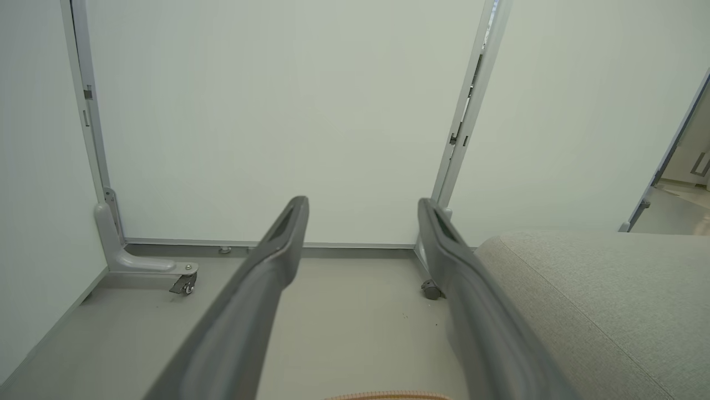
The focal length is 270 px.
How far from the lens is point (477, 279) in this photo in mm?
71

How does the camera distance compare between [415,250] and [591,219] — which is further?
[591,219]

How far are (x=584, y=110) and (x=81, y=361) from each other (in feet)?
5.11

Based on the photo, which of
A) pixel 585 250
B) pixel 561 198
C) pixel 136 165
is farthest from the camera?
pixel 561 198

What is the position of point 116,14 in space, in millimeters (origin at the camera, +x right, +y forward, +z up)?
(-532, 569, 394)

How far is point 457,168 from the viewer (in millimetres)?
913

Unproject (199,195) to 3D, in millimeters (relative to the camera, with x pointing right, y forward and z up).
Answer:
(-447, 778, -10)

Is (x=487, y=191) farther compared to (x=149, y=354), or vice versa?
(x=487, y=191)

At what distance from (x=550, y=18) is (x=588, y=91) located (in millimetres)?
296

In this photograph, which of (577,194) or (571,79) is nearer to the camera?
(571,79)

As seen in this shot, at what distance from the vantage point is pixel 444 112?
82.6 centimetres

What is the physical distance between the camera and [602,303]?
431mm

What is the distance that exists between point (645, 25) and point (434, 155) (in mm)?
824

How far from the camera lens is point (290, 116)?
74.0cm

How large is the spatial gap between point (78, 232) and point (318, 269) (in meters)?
0.62

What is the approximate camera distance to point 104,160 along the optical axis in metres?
0.68

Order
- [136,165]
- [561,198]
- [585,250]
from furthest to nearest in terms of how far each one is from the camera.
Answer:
1. [561,198]
2. [136,165]
3. [585,250]

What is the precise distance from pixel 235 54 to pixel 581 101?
1.08m

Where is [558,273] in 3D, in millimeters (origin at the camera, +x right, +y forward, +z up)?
(382, 500, -154)

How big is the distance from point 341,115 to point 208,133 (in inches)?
14.16

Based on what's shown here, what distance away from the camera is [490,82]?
81.2 cm

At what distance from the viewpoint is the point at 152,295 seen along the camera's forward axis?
0.72 m

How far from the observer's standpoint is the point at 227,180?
0.78 metres
